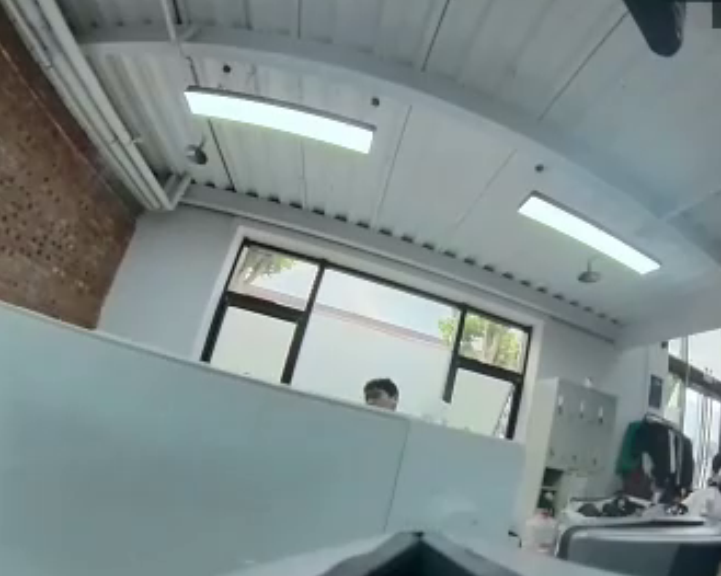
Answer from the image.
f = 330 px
[request] Which lies at a shorter distance from the camera: the spot at (555,134) or the spot at (689,316)?
[reply] spot at (555,134)
[request] Estimate how far the spot at (564,406) lies from the spot at (634,452) in the physical scene. (in cm) Just the number.
[reply] 154
[request] Calculate the distance from the spot at (487,200) to the spot at (255,270). (in cm) Just the number.
[reply] 238
[request] Estimate how far from the lens the spot at (255,270) is. (in cm) Just the number.
[reply] 356
[request] From this vantage point, how far off is the spot at (169,266) in cm? Just the number.
[reply] 320
